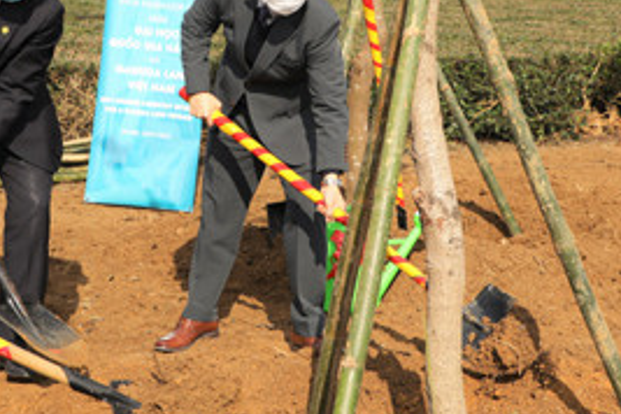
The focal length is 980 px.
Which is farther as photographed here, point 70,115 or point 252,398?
point 70,115

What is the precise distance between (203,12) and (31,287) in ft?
4.75

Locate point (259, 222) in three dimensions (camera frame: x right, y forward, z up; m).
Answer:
(-0.34, 6.54, -0.10)

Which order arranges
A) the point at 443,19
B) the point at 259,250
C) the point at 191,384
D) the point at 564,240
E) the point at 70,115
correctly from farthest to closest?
1. the point at 443,19
2. the point at 70,115
3. the point at 259,250
4. the point at 191,384
5. the point at 564,240

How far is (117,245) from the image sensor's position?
6247mm

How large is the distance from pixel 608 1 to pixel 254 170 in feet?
152

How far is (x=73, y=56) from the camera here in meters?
10.6

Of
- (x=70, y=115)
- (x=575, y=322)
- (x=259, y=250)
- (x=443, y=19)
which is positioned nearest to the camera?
(x=575, y=322)

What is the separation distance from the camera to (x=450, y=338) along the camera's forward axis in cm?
326

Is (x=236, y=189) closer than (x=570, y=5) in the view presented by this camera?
Yes

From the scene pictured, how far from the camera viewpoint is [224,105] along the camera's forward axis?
4493 mm

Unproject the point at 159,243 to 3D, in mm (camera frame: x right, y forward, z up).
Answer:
(-978, 6320, -231)

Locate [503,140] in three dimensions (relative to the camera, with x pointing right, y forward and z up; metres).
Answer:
(1.84, 9.57, 0.65)

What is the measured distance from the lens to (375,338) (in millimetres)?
4559

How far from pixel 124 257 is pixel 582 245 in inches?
113

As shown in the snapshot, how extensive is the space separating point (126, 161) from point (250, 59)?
262 cm

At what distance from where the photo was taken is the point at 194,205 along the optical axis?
277 inches

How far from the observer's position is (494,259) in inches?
233

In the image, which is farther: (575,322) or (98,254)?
(98,254)

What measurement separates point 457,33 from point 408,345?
1672 centimetres

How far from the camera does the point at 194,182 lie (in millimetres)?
6794

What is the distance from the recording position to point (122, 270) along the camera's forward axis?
586cm

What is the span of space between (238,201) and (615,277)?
2540mm
